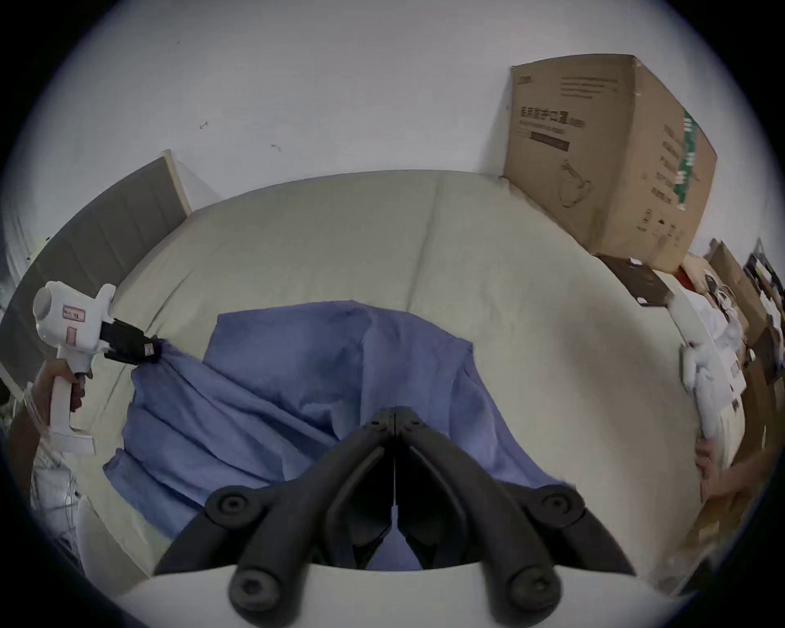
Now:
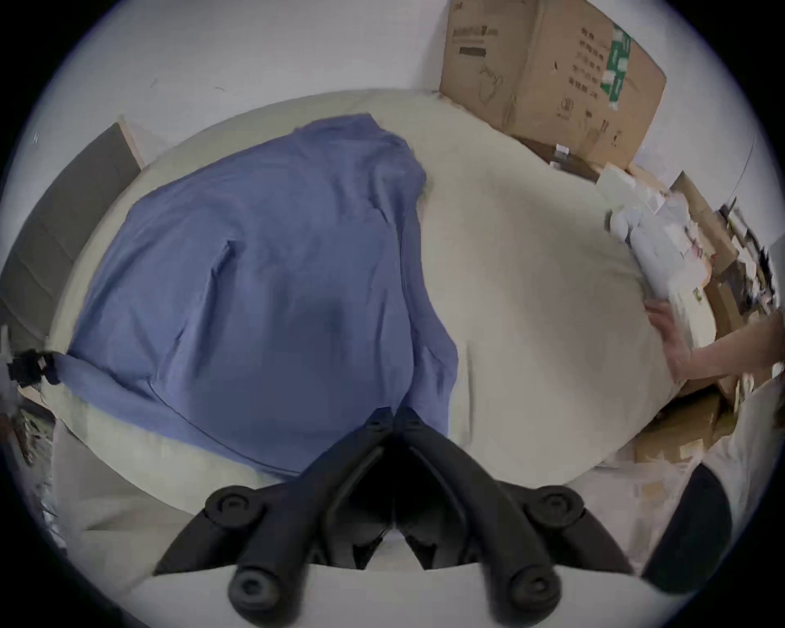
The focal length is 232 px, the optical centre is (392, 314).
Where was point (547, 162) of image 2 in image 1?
[633, 295]
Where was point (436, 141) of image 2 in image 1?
[551, 288]
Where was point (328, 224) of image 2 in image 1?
[491, 456]
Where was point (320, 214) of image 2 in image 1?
[480, 438]
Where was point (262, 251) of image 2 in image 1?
hidden
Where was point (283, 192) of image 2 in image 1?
[423, 387]
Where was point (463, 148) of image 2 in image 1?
[576, 299]
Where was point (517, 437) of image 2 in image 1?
out of view
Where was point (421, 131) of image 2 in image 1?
[532, 268]
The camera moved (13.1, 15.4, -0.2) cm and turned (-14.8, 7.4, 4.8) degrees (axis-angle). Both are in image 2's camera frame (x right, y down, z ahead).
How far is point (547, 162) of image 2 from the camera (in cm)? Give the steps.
In image 1: (633, 295)
Lens distortion: too large to triangulate
Estimated depth ~ 34.1 cm
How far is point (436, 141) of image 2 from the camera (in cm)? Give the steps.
In image 1: (551, 288)
Lens distortion: too large to triangulate
Estimated depth ~ 32.2 cm
